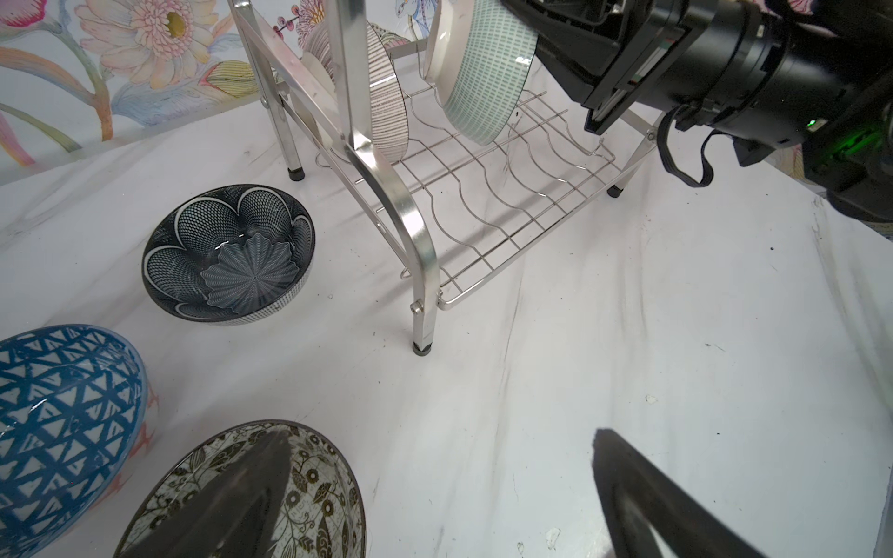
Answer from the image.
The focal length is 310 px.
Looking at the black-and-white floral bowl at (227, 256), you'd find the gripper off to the right in this shot.
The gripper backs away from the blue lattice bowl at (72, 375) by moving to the right.
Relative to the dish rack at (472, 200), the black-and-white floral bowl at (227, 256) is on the left in the image.
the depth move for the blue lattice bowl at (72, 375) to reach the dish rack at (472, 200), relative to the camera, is farther
